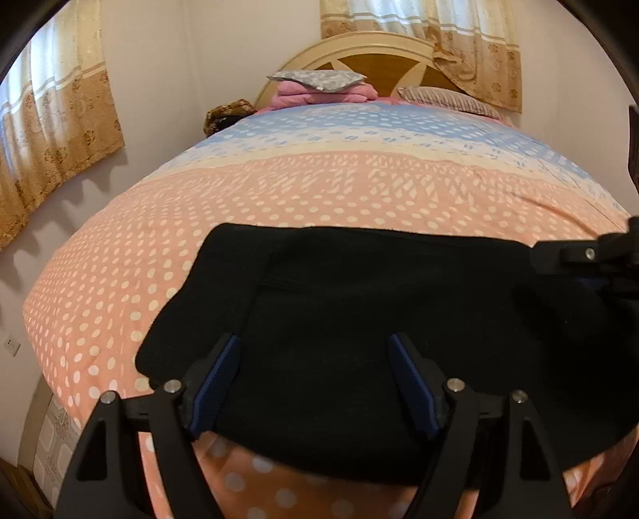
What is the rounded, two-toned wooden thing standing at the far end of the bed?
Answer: A headboard
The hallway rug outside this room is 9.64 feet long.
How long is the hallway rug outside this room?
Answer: The hallway rug is 9.64 feet long.
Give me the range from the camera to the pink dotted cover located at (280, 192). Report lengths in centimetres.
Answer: Around 26.2 centimetres
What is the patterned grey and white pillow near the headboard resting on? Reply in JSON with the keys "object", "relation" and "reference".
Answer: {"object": "patterned grey and white pillow", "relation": "on", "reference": "folded pink fabric"}
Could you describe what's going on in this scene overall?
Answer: A gripper with black arms and blue pads is at a piece of black fabric over a bed in a room with pale walls. The bed has a patterned cover, a rounded wooden headboard and pillows at the far end. Patterned curtains hang at the windows.
